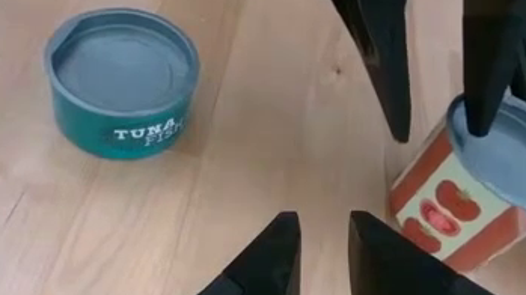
jaw alignment to the teal tuna can @ x=122, y=65:
79 millimeters to the left and 14 millimeters up
